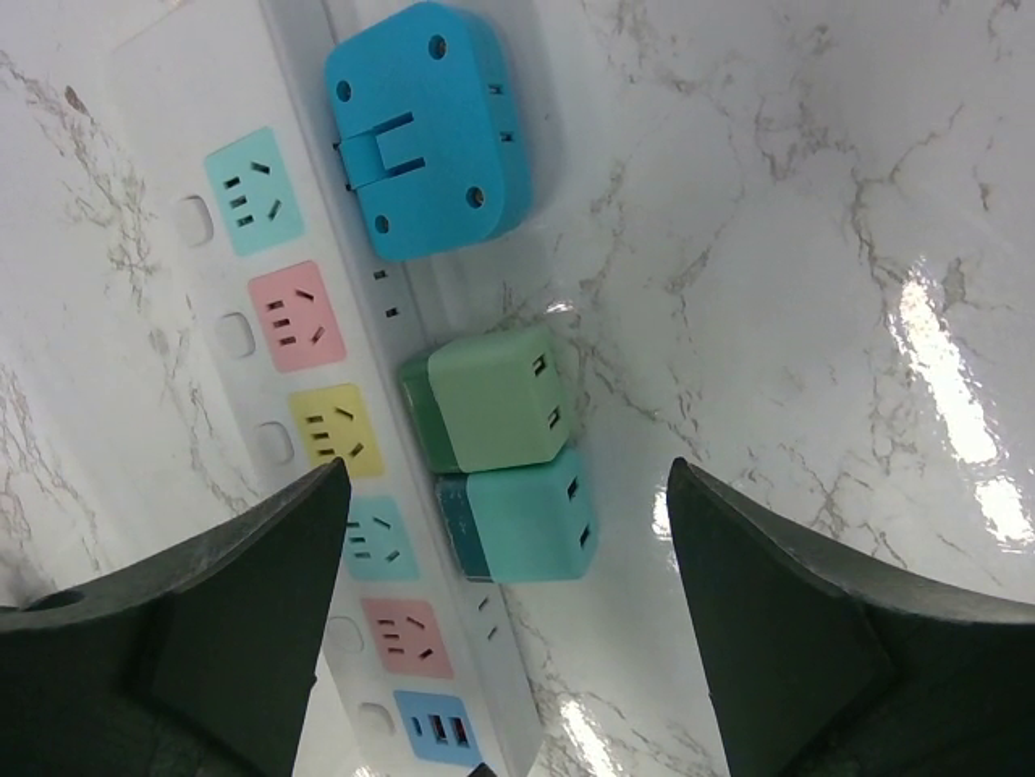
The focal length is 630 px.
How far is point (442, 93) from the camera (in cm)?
17.1
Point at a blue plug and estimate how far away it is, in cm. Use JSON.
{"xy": [422, 96], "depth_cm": 17.4}
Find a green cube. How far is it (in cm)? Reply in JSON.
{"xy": [490, 389], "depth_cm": 19.4}
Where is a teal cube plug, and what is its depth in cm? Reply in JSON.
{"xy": [523, 522], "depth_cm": 20.4}
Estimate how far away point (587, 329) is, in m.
0.203
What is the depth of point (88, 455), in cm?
35.0
